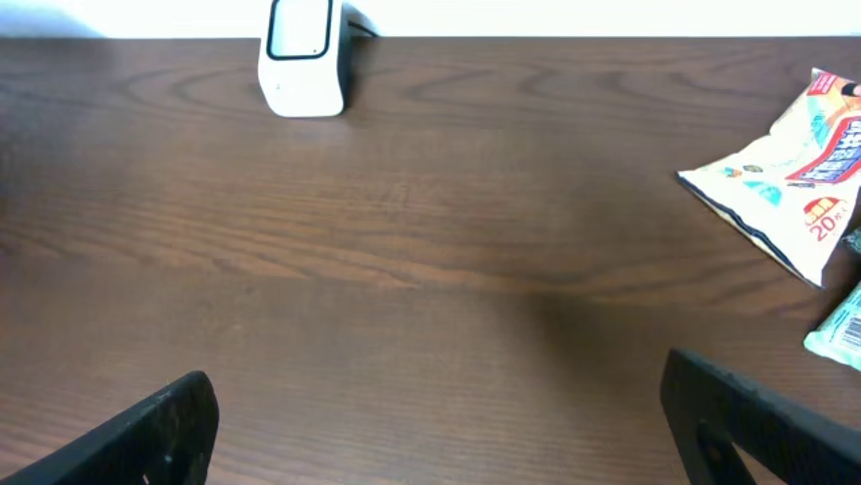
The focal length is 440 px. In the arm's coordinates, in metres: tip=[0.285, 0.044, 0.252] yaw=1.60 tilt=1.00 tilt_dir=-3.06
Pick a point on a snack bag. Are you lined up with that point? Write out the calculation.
Snack bag: pixel (778, 189)
Going straight down, the gripper lands at: (458, 481)
Error right in the picture ≈ 0.266 m
Error up in the picture ≈ 0.203 m
Picture right, in the arm's axes = (cos(yaw), sin(yaw)) = (cos(1.60), sin(1.60)) = (-0.029, 1.000)
Picture up, in the arm's axes = (-sin(yaw), cos(yaw)) = (-1.000, -0.029)
Move = error right × picture right + error up × picture up = 0.266 × (-0.029, 1.000) + 0.203 × (-1.000, -0.029) = (-0.211, 0.260) m
Goal = tip + move = (0.285, 0.044) + (-0.211, 0.260) = (0.074, 0.304) m
Length of the move = √((-0.211)² + 0.260²) = 0.335 m
Lined up (within 0.02 m)? 0.335 ≥ 0.02, so no
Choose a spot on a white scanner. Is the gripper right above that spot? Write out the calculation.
White scanner: pixel (303, 68)
Going straight down, the gripper lands at: (458, 481)
Error right in the picture ≈ -0.149 m
Error up in the picture ≈ 0.377 m
Picture right, in the arm's axes = (cos(yaw), sin(yaw)) = (cos(1.60), sin(1.60)) = (-0.029, 1.000)
Picture up, in the arm's axes = (-sin(yaw), cos(yaw)) = (-1.000, -0.029)
Move = error right × picture right + error up × picture up = -0.149 × (-0.029, 1.000) + 0.377 × (-1.000, -0.029) = (-0.373, -0.160) m
Goal = tip + move = (0.285, 0.044) + (-0.373, -0.160) = (-0.088, -0.116) m
Length of the move = √((-0.373)² + (-0.160)²) = 0.406 m
Lined up (within 0.02 m)? 0.406 ≥ 0.02, so no
